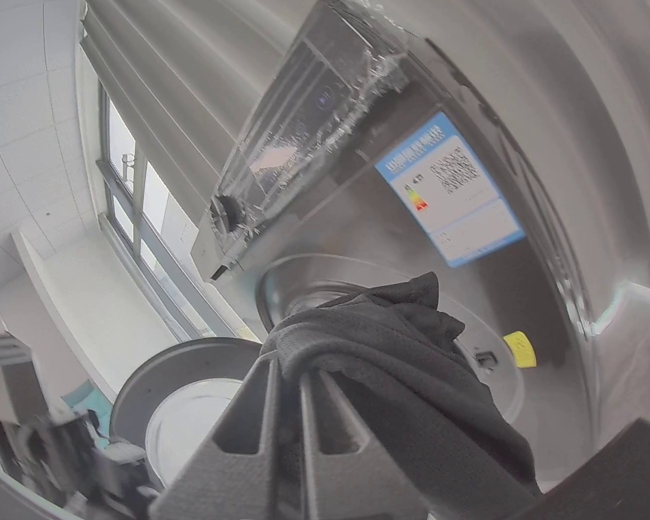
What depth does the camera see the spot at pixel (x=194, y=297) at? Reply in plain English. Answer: The distance between the lens and the spot at pixel (x=194, y=297) is 99.5 in.
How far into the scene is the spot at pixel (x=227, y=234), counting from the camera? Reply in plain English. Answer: The distance between the lens and the spot at pixel (x=227, y=234) is 14.2 in.
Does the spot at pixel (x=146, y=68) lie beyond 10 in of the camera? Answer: Yes.
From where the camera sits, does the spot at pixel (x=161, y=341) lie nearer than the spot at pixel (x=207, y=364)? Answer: No.
